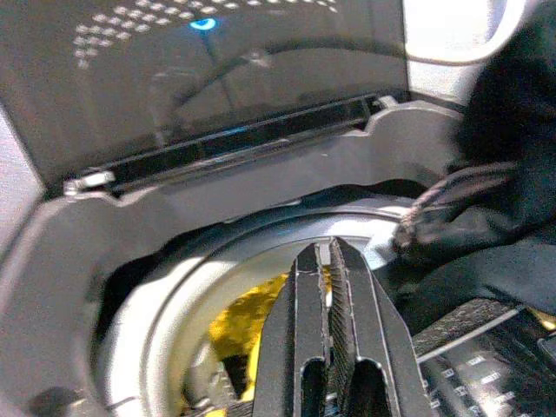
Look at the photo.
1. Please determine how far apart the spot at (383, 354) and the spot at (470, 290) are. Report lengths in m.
Around 0.130 metres, point to point.
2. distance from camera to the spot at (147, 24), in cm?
About 34.3 centimetres from the camera.
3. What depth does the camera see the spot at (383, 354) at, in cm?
Somewhere near 6.7 centimetres.
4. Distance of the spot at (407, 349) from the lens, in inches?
2.7 inches or so.
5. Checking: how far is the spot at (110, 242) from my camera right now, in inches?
It's about 14.6 inches away.
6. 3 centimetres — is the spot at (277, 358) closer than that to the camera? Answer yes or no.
No
